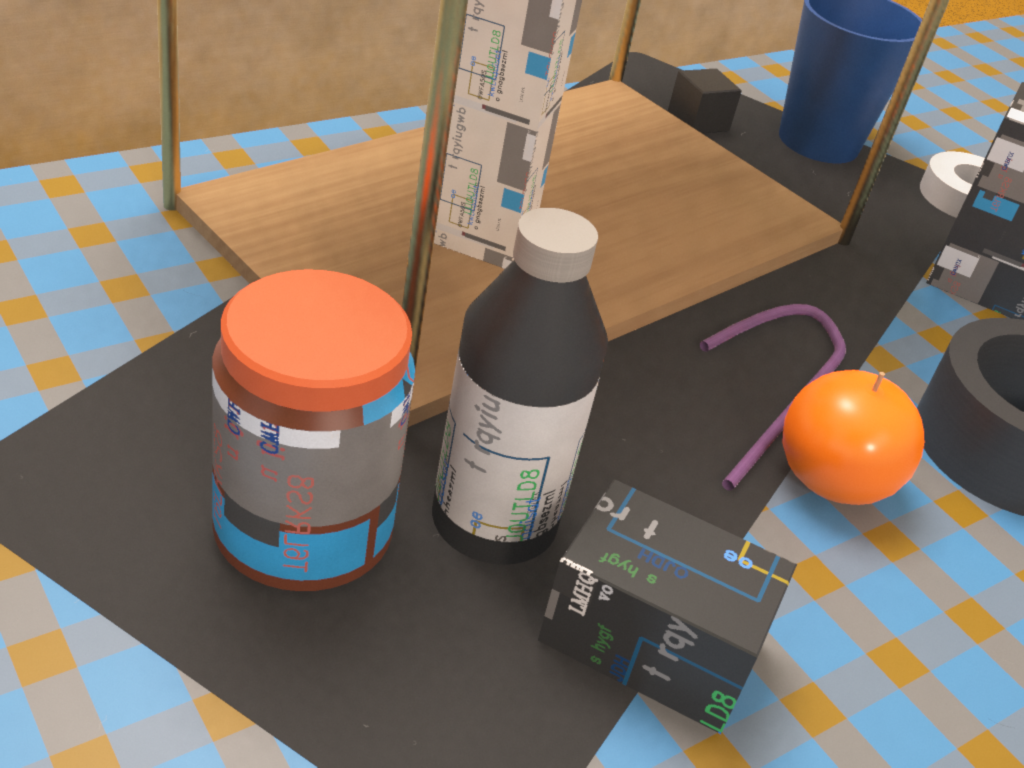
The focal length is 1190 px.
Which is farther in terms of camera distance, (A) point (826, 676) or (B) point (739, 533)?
(B) point (739, 533)

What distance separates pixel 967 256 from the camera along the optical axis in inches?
28.75

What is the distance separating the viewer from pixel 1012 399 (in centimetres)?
66.4

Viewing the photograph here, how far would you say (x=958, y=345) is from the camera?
0.619 meters

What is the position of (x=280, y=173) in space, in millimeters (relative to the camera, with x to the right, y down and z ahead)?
(-138, -126, 709)

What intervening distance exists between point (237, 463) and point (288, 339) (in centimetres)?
5.4

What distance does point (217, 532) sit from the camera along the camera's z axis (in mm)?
488

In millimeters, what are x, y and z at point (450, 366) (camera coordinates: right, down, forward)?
(-31, -9, 598)

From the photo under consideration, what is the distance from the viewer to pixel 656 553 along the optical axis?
0.467 m

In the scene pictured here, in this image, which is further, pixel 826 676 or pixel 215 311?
pixel 215 311

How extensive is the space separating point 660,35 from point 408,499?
90.5cm

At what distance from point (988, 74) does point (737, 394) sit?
568mm

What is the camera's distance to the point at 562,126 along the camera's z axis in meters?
0.812

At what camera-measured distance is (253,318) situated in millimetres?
436

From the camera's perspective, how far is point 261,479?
0.444 meters

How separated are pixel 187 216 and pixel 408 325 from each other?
0.276 meters

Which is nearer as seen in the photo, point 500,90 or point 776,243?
point 500,90
